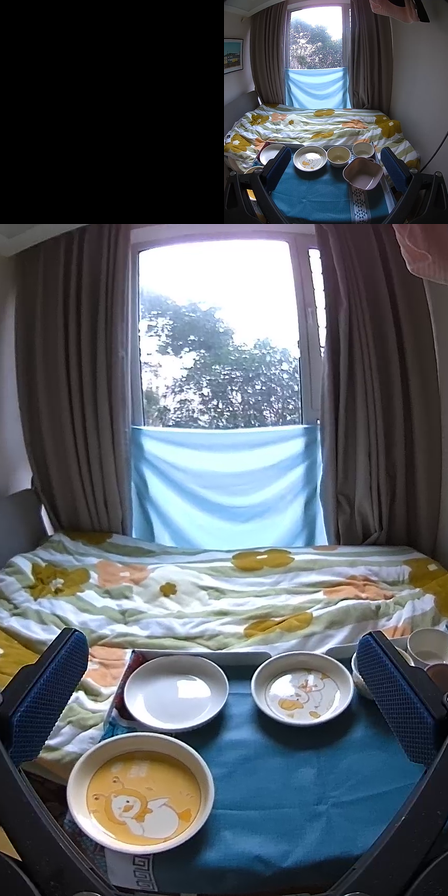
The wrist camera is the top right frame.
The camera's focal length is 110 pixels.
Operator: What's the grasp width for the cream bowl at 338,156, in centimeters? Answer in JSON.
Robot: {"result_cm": 11}
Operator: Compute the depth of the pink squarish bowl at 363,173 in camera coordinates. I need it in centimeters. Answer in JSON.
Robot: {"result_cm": 43}
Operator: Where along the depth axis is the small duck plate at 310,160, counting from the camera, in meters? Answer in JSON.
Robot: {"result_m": 0.48}
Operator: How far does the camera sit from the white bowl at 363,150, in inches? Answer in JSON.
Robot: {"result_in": 21}
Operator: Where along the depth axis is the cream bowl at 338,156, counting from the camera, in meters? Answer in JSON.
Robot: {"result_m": 0.51}
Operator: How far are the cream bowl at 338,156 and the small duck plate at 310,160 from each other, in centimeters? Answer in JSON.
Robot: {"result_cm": 14}
